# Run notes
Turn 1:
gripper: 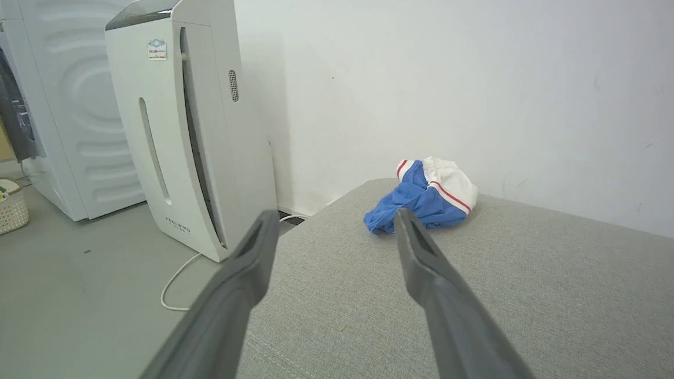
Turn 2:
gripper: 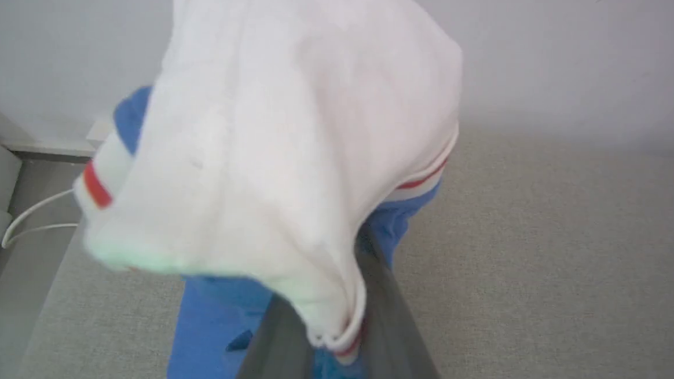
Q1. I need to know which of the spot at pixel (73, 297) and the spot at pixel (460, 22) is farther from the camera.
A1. The spot at pixel (460, 22).

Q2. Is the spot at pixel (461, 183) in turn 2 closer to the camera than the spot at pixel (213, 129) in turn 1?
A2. Yes.

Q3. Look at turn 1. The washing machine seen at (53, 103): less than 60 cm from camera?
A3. No.

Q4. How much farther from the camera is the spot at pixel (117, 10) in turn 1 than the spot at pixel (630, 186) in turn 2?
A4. 78.6 cm.

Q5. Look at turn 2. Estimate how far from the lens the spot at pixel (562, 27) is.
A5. 32.3 cm.

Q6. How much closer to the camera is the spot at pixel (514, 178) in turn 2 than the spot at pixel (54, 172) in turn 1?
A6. 79.9 cm.

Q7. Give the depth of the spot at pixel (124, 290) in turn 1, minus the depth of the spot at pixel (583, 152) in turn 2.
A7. 55.8 cm.

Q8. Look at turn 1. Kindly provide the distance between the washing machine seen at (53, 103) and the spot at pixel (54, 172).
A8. 26.3 cm.

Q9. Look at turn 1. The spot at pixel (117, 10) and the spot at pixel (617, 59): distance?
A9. 156.5 cm.

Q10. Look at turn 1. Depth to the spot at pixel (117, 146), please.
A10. 121.1 cm.

